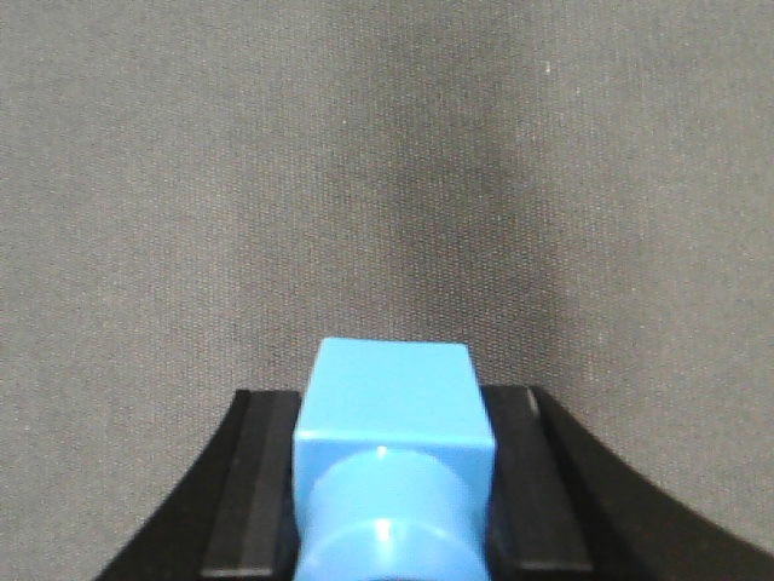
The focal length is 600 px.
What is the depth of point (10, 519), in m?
0.26
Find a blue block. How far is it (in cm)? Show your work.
Location: (393, 441)
Edge pixels: (293, 459), (492, 459)
Span in the image = 492 - 293 = 199 px
Real span ≈ 2.7 cm
Distance from the camera = focal length * real span / span in the image = 600 * 2.7 / 199 = 8.1 cm
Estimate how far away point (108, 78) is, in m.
0.27
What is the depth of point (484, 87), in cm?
25.8
